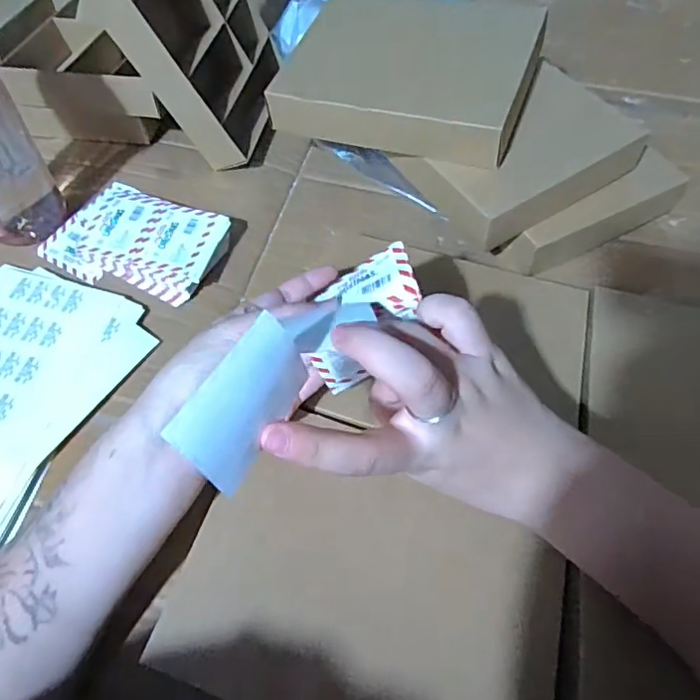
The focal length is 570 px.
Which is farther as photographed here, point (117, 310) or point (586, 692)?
point (117, 310)

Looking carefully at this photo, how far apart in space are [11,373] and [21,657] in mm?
208

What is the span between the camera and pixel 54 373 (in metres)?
0.410

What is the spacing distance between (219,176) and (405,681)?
443 millimetres

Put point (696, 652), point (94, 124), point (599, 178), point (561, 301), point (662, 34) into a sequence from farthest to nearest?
1. point (662, 34)
2. point (94, 124)
3. point (599, 178)
4. point (561, 301)
5. point (696, 652)

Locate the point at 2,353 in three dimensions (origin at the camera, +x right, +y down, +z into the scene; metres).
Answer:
(-0.266, 0.002, 0.417)

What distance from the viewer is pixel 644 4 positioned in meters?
0.751

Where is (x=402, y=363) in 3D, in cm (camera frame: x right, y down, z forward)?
(2.1, 0.5, 24.2)

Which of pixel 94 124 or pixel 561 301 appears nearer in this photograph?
pixel 561 301

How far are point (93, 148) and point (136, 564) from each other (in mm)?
429

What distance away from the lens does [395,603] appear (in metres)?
0.318

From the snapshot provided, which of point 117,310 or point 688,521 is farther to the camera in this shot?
point 117,310

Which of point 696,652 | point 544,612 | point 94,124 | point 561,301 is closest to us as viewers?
point 696,652

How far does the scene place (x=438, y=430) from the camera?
0.269 meters

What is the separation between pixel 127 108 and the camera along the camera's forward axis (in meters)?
0.509

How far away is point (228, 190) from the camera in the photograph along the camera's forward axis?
53.1 centimetres

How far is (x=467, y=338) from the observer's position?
0.283 m

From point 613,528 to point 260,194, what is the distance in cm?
40.1

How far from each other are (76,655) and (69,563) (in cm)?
4.8

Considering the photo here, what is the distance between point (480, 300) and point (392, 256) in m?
0.120

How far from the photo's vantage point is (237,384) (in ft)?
0.722

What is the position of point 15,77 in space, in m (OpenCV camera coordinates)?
(-0.311, -0.254, 0.490)

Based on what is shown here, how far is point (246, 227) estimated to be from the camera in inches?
20.16
